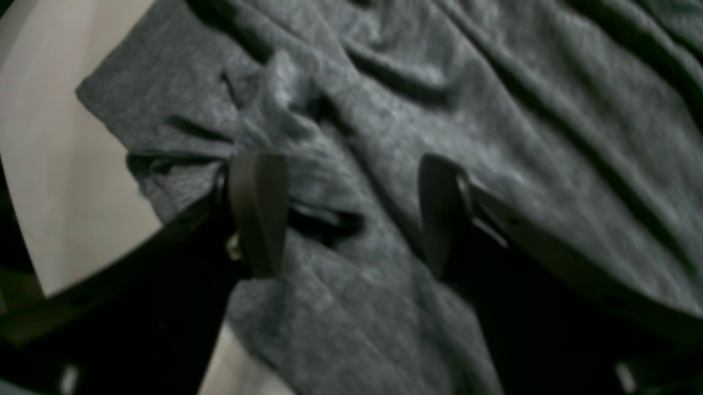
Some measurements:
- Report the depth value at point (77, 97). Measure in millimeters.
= 215
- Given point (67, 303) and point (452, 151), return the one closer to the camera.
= point (67, 303)
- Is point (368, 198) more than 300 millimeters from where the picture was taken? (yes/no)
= No.
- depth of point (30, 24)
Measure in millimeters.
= 257
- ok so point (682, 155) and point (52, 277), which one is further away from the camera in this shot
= point (52, 277)
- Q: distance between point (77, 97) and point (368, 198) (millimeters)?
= 231
